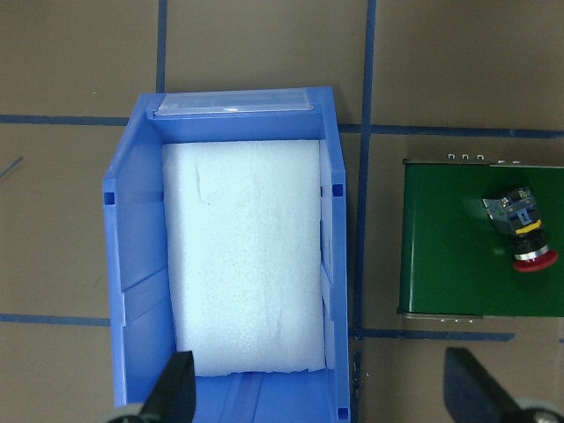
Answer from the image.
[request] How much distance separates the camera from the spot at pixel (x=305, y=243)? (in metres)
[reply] 0.446
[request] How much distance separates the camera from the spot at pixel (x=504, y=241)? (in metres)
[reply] 0.409
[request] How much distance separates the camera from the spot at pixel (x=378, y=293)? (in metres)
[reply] 0.480
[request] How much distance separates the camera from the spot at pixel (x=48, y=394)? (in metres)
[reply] 0.498
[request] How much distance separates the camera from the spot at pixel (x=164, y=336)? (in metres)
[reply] 0.434
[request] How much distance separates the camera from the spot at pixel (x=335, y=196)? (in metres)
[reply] 0.350
